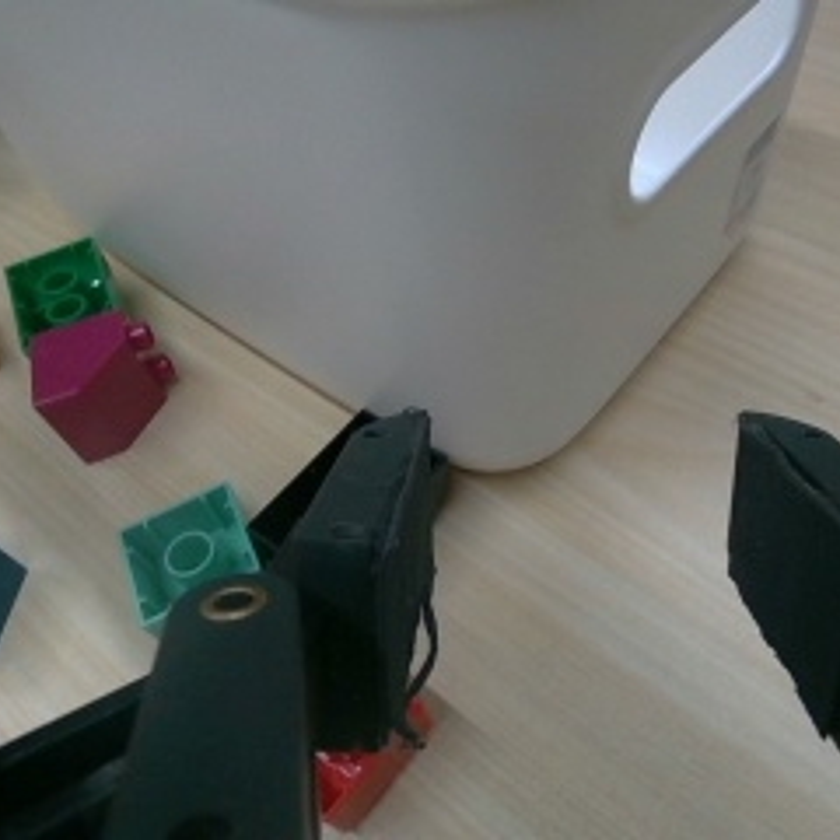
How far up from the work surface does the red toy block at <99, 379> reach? About 3.1 centimeters.
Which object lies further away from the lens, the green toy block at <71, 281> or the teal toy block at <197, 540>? The green toy block.
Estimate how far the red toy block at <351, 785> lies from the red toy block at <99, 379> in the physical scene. About 14.4 centimeters.
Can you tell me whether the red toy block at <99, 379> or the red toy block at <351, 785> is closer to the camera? The red toy block at <351, 785>.
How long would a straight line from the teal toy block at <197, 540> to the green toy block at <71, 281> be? About 12.5 centimeters.
